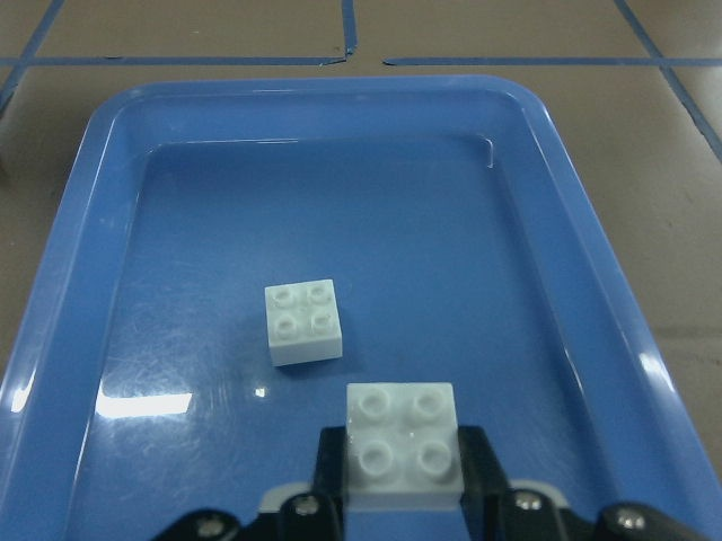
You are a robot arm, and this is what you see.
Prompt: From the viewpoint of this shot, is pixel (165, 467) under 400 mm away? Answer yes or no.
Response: Yes

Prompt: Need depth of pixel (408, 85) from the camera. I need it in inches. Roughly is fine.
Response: 13

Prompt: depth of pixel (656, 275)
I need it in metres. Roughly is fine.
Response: 0.28

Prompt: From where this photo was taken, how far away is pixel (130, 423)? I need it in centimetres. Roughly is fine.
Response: 22

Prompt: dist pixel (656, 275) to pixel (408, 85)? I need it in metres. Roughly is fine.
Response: 0.18

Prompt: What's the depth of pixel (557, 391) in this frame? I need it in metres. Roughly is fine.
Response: 0.24

